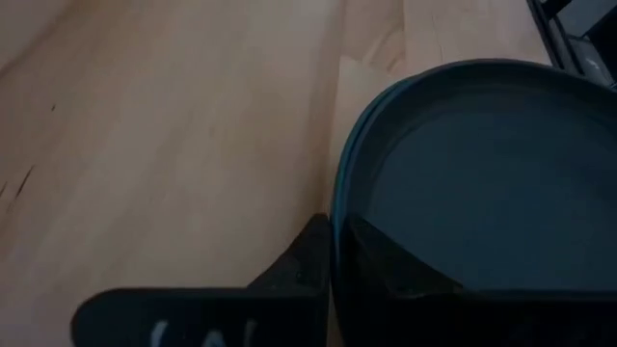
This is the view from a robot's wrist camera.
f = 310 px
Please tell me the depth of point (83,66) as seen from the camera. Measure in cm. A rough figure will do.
14cm
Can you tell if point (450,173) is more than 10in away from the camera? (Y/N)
N
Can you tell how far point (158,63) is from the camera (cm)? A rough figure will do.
15cm
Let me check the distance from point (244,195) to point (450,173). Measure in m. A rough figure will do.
0.10m
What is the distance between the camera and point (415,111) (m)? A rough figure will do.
0.15m
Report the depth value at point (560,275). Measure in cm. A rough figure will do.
14cm
